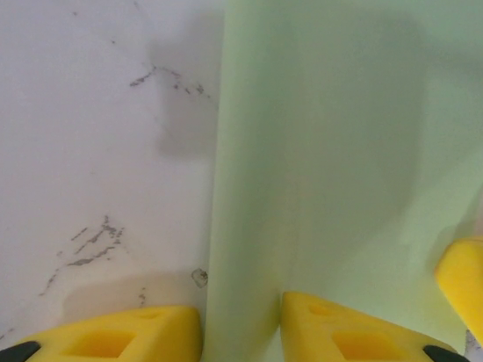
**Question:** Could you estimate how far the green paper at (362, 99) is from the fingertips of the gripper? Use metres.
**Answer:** 0.065 metres

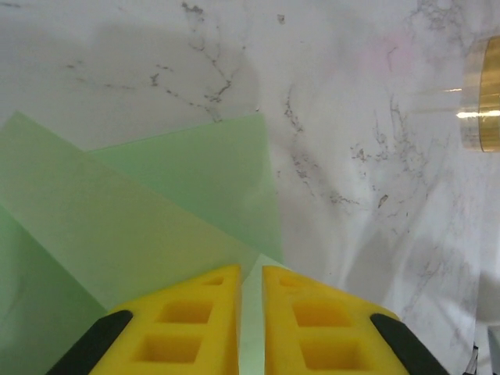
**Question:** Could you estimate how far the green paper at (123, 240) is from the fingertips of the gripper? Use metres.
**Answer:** 0.042 metres

